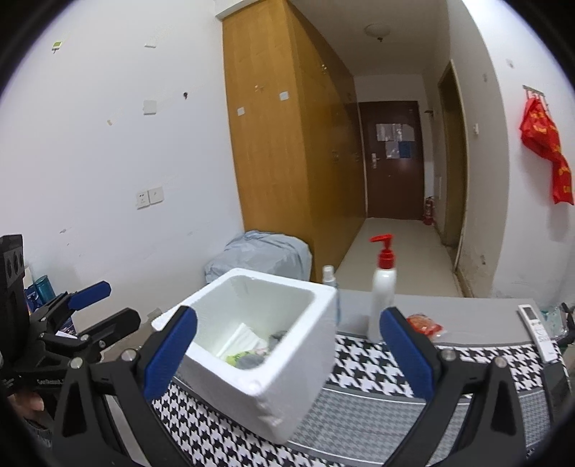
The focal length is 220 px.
> What's the depth to the red packet at <424, 323>, in millimeters? Return JSON.
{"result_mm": 340}
> Ranking pixel <221, 105> and the white pump bottle at <383, 298> by distance from the camera, which comes out farther? Return JSON.
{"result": "pixel <221, 105>"}
> Looking at this photo, what's the depth of pixel <286, 396>, in millimeters? Return JSON.
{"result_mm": 172}
